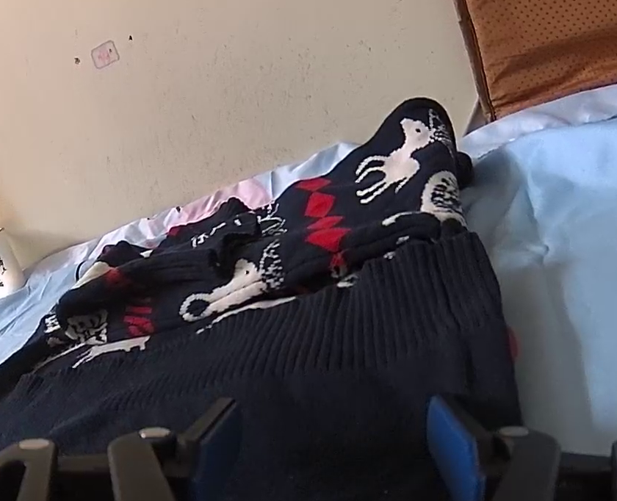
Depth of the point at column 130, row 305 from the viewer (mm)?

328 millimeters

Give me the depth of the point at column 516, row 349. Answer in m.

0.182 meters

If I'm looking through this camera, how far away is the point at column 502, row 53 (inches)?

17.5 inches

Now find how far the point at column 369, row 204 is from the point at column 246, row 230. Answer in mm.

78 millimeters

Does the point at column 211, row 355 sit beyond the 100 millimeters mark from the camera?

yes

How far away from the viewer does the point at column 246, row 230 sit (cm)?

33.1 centimeters

